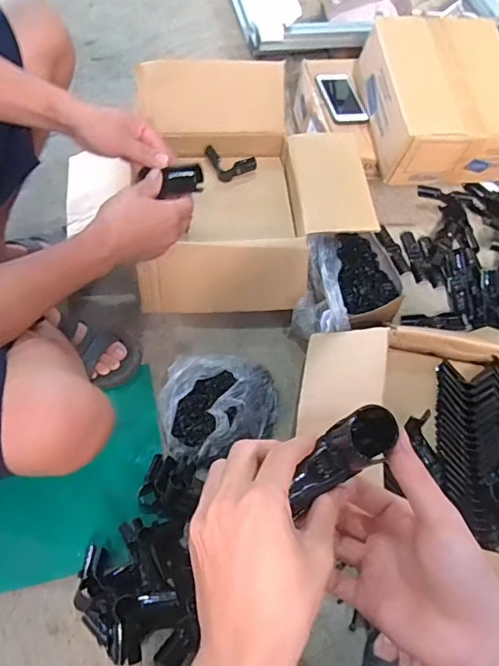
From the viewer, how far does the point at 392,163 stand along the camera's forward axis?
99.6 cm

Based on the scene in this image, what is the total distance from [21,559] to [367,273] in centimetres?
76.0

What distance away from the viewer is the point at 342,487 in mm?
365

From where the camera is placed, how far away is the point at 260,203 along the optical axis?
104.5cm

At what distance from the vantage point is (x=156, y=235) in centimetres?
58.8

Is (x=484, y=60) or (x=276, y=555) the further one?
(x=484, y=60)

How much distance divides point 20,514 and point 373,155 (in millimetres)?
946

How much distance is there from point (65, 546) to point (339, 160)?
0.821m

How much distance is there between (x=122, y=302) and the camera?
0.957 metres

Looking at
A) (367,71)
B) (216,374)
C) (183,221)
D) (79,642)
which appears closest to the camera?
(183,221)

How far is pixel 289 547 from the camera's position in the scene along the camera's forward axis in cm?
28.9

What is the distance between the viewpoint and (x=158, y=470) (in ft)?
2.591

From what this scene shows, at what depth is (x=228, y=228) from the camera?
103.9 centimetres

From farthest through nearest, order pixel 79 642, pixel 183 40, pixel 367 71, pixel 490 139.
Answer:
pixel 183 40, pixel 367 71, pixel 490 139, pixel 79 642

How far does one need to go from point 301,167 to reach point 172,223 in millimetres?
451

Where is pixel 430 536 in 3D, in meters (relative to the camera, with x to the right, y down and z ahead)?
(0.113, 0.127, 0.315)

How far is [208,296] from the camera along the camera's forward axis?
2.932 ft

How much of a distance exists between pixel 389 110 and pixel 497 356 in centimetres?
51.5

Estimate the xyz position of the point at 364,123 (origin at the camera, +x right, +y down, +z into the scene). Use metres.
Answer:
(0.246, -0.448, 1.081)

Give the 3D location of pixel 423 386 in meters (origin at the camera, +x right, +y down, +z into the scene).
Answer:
(0.281, 0.087, 0.813)

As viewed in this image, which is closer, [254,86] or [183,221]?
[183,221]

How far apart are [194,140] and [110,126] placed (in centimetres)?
42.7

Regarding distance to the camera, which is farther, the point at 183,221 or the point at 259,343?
the point at 259,343
